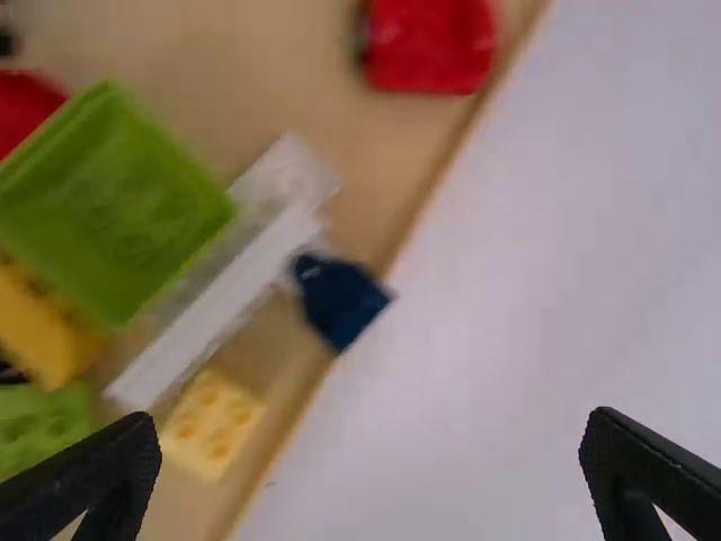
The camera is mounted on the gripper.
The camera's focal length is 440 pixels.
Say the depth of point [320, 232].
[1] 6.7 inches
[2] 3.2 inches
[1]
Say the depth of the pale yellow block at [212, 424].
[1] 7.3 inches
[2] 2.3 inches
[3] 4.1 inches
[1]
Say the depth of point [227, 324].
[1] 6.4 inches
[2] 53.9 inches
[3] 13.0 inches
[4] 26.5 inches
[1]
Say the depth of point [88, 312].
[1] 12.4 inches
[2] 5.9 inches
[2]
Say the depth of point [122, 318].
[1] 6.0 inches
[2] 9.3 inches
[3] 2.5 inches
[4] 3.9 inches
[1]
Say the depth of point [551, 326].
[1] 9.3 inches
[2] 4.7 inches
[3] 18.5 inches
[1]
